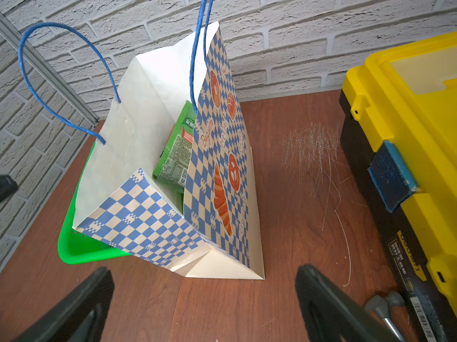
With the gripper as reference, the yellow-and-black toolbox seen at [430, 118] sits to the right.
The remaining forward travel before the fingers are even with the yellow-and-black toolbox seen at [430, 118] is 14.1 cm.
